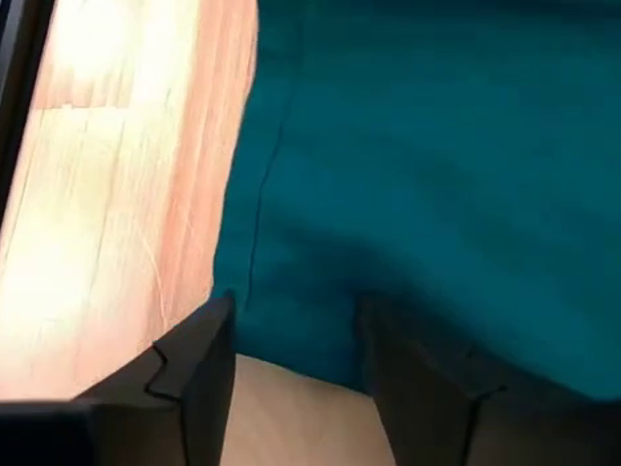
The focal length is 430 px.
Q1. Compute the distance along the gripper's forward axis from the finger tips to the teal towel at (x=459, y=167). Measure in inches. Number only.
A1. 0.3

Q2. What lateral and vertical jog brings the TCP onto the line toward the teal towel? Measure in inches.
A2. right by 1.5, up by 1.4

